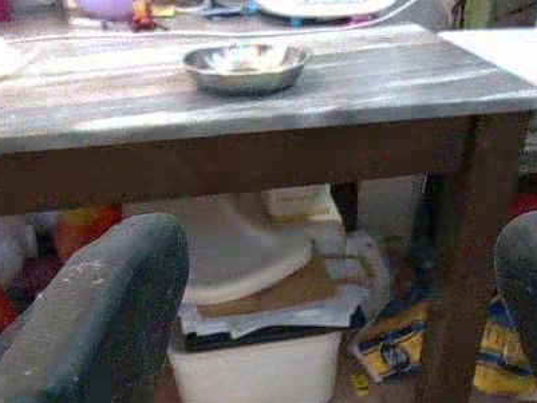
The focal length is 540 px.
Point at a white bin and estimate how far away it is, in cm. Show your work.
Position in the image: (243, 382)
Endpoints: (174, 373), (334, 381)
Span in the image = √((334 − 174)² + (381 − 373)²) = 160 px
Actual span ≈ 29.0 cm
Depth = focal length × actual span ÷ span in the image = 540 × 29.0 ÷ 160 = 97.9 cm
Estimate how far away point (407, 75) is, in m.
0.583
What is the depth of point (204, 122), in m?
0.468
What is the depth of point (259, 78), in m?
0.502
